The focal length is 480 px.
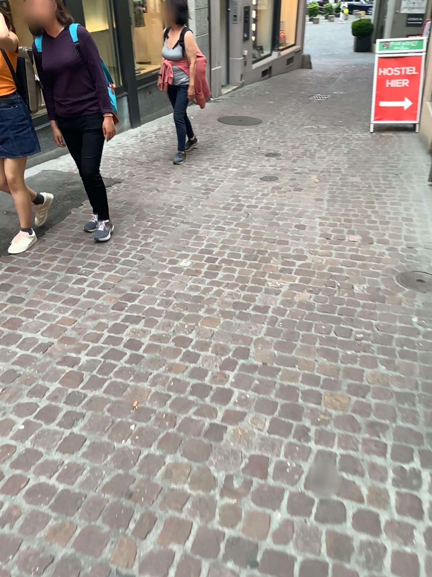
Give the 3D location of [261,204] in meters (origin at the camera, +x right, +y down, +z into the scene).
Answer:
(0.41, -0.74, 4.27)

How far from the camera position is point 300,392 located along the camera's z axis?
84.2 inches

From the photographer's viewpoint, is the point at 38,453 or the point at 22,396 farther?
the point at 22,396

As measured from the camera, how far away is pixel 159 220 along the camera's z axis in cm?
395

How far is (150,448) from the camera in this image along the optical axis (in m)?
1.87

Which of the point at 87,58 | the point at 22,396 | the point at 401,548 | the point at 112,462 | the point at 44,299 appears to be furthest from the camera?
the point at 87,58

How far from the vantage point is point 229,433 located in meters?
1.93

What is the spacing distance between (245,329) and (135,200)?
2217mm

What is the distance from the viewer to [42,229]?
12.4 feet

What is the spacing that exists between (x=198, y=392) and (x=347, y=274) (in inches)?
56.9

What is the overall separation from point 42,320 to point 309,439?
1604 millimetres

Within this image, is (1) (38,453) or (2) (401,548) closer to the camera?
(2) (401,548)

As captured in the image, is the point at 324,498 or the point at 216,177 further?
the point at 216,177

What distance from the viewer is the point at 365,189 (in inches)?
180

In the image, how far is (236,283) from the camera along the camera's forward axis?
3.03 meters

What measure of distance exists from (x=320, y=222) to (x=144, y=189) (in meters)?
1.74

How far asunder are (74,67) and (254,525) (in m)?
2.87

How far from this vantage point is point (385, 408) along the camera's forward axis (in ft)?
6.67

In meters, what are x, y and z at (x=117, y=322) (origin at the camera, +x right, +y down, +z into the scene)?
(-0.55, 0.19, 2.66)

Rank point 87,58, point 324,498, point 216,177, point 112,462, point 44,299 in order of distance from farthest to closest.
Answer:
point 216,177 → point 87,58 → point 44,299 → point 112,462 → point 324,498

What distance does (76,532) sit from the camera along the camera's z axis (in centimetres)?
157

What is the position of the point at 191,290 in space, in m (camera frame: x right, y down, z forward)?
(-0.15, 0.01, 2.96)

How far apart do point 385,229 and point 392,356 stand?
1.68 m
